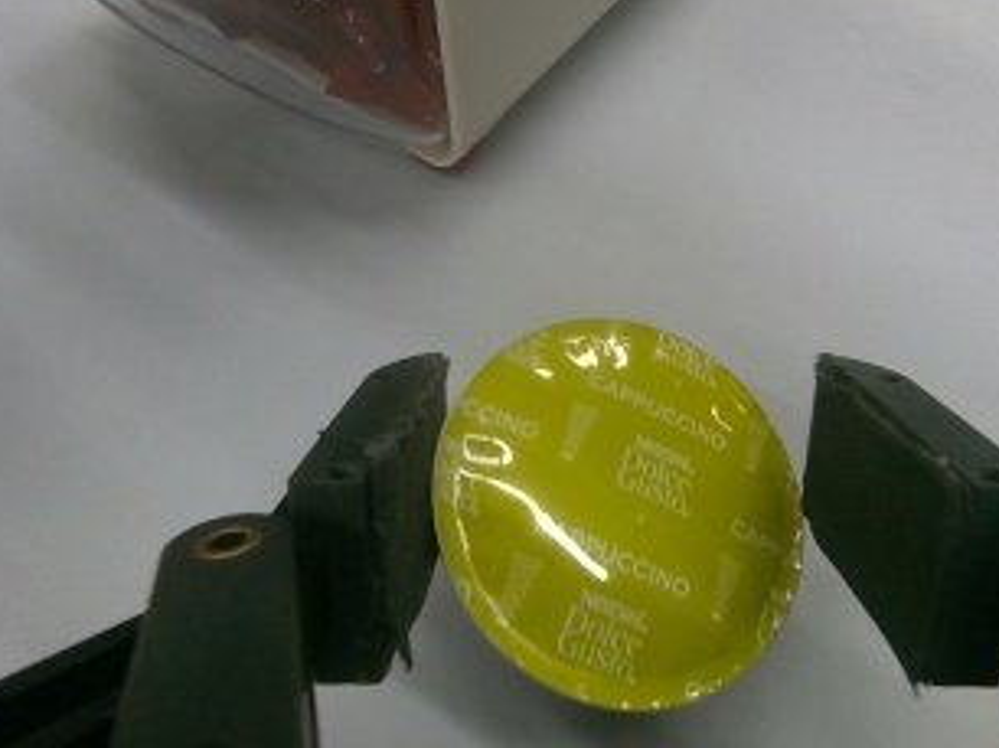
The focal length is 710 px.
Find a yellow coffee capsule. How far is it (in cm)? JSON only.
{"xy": [618, 511], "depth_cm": 8.8}
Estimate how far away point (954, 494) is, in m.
0.07
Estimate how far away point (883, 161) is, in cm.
17.8
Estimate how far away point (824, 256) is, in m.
0.16
